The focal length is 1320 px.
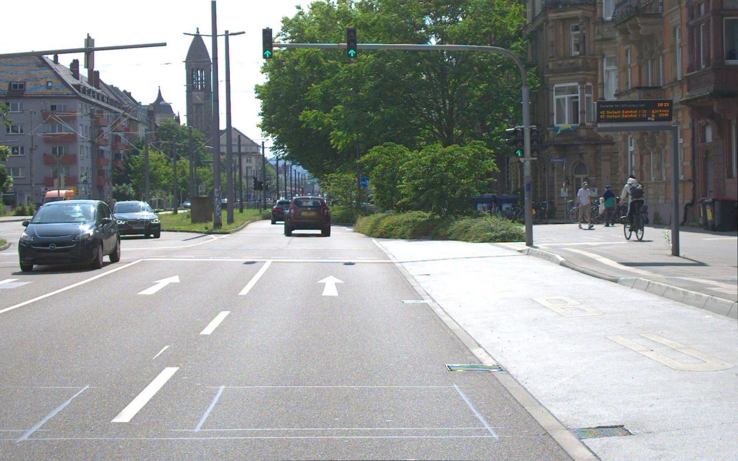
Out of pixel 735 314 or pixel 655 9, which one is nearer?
pixel 735 314

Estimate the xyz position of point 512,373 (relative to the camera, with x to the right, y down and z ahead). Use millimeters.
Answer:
(1286, 1293, 11595)

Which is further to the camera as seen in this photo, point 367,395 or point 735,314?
point 735,314

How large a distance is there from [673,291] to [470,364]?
681 cm

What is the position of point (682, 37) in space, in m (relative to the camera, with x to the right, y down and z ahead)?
(12.03, -7.13, 50.17)

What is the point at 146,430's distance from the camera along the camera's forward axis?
8749 mm

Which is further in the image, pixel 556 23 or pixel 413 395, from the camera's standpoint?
pixel 556 23

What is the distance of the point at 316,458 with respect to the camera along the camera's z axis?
7874mm

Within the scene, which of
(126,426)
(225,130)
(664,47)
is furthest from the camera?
(225,130)

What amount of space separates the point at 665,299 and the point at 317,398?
29.6ft

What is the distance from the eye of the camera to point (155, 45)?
3503 centimetres

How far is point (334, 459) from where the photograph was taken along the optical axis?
775 cm

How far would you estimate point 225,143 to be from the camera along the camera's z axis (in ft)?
186

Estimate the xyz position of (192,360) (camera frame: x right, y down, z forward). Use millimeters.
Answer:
(-1654, 1277, 12516)

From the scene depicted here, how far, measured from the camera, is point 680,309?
16.6 meters

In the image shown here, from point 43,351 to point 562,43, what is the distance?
63.0 m

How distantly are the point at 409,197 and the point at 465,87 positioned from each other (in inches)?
989

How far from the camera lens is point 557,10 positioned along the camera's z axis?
255ft

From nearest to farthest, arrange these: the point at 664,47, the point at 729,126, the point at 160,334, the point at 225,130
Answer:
the point at 160,334 < the point at 729,126 < the point at 664,47 < the point at 225,130

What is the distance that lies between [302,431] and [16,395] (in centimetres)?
285

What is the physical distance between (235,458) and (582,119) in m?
68.1

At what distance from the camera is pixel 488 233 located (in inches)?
1578

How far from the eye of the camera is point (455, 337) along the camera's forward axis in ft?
48.7
